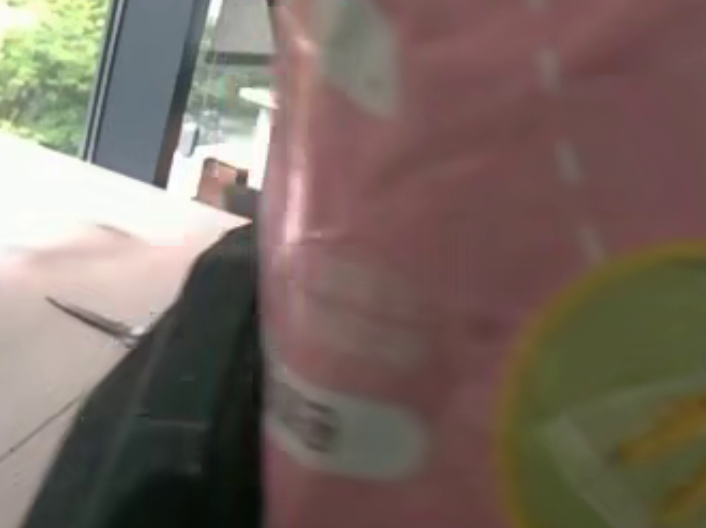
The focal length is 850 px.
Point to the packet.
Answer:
(638, 178)

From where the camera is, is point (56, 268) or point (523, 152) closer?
point (523, 152)

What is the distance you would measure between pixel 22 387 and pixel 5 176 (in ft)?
1.202

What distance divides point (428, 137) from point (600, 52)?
1.4 cm

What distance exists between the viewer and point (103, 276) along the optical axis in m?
0.661

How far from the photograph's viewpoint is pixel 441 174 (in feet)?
0.208

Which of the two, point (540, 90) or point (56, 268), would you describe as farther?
point (56, 268)

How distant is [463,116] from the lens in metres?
0.062

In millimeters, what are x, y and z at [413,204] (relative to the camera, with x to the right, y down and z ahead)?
(5, -5, 64)

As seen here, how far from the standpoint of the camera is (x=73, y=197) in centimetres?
80.5

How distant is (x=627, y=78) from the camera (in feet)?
0.194

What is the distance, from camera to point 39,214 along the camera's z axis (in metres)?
0.744

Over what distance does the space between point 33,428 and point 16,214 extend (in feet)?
1.023

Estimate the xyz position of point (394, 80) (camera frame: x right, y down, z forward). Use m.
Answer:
(0.003, -0.014, 0.063)

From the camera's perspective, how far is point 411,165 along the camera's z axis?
0.064 meters

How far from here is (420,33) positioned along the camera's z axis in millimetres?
61
